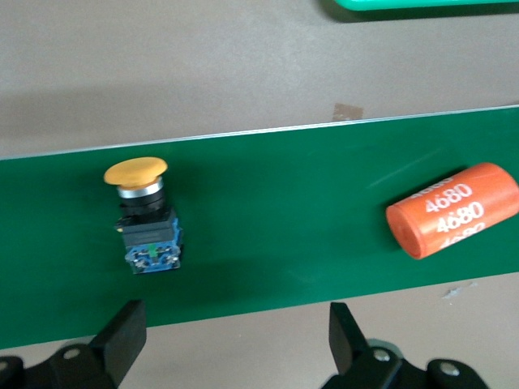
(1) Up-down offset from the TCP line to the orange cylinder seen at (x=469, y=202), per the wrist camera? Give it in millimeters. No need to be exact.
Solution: Up by 47 mm.
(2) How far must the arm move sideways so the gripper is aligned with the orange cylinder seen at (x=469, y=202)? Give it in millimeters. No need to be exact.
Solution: Right by 166 mm.
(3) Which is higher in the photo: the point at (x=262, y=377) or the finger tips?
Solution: The finger tips.
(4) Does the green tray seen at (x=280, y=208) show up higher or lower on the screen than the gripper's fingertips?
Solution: Higher.
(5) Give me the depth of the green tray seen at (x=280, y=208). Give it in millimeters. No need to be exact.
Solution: 246 mm.
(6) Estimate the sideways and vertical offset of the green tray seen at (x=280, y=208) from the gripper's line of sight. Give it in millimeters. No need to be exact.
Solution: Right by 26 mm / up by 40 mm.
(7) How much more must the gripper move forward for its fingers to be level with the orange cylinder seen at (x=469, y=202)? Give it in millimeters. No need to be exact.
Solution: 73 mm.
